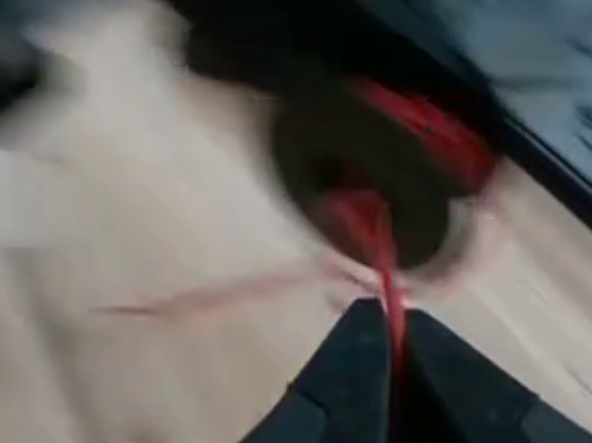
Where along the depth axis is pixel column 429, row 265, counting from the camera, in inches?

7.1 in, roughly.

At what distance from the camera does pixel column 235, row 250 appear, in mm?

344 mm or so.

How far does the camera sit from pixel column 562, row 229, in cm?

Estimated at 45.5 cm.

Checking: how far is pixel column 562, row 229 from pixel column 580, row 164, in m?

Estimated: 1.984 m.

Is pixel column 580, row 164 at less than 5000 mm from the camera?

yes

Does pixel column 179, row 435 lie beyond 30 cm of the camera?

no

